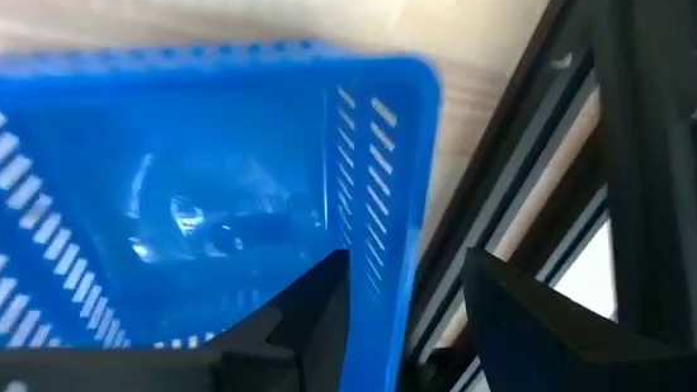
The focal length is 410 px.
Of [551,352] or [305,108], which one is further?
[305,108]

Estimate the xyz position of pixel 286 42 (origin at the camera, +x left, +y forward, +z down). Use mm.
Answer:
(20, 135, -51)

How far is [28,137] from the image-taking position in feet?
0.442

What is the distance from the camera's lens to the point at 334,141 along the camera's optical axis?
0.522 feet

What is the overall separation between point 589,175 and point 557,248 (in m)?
0.047

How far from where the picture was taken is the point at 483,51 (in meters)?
0.153

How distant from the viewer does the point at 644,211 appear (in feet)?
0.349

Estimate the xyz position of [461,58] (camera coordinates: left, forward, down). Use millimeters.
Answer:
(-43, 154, -52)

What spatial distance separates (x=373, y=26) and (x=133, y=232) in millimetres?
125

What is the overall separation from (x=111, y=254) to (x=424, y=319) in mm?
160

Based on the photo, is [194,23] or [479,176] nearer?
[194,23]

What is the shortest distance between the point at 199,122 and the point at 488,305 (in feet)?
0.372

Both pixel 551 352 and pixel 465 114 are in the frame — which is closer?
pixel 551 352

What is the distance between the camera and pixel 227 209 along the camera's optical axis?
174 millimetres

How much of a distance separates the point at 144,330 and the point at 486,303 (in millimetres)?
183

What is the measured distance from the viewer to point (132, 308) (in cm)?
19.7

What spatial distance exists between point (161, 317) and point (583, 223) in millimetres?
220

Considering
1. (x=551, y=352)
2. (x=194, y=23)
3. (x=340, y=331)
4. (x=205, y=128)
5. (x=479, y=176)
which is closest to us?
(x=551, y=352)

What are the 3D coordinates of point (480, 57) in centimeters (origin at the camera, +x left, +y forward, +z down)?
(-5.1, 15.5, -5.4)

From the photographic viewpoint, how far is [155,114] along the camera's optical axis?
14.0 cm

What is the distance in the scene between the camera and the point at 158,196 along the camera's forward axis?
16.2 centimetres

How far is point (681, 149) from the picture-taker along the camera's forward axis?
0.335 feet

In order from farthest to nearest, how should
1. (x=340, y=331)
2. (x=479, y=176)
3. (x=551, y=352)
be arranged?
(x=479, y=176)
(x=340, y=331)
(x=551, y=352)
